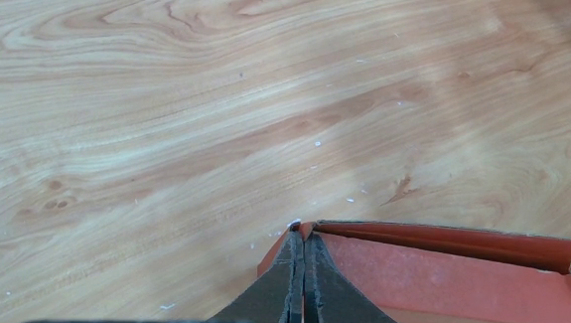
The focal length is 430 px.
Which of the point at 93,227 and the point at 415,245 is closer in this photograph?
the point at 415,245

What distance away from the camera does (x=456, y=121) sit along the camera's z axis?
295mm

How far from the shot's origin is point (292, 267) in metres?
0.109

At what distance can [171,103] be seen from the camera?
25.6 centimetres

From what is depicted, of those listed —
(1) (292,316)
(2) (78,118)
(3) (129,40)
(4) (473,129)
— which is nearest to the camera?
(1) (292,316)

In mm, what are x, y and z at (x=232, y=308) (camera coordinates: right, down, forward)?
(-11, 30, 85)

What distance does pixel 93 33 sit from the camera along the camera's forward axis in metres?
0.266

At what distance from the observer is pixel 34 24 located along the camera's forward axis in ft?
0.857

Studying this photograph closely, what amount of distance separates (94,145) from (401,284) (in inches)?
6.91

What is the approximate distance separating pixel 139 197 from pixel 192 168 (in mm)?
32

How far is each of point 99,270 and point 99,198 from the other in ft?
0.124

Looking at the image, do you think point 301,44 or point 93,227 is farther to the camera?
point 301,44

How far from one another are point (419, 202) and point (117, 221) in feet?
0.569

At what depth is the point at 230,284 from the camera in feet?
0.718

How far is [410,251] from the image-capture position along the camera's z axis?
0.157 meters

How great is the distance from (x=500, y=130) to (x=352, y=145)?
0.117 meters

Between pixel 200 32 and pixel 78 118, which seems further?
pixel 200 32

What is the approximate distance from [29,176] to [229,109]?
111 mm

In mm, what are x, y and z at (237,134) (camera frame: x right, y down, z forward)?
(-28, -15, 257)

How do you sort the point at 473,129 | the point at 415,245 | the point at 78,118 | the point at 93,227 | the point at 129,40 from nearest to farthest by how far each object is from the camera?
the point at 415,245
the point at 93,227
the point at 78,118
the point at 129,40
the point at 473,129

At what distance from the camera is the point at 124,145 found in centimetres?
24.0

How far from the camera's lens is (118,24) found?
0.895ft

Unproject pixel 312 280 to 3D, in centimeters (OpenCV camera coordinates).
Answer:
(0.6, 2.8, 10.0)
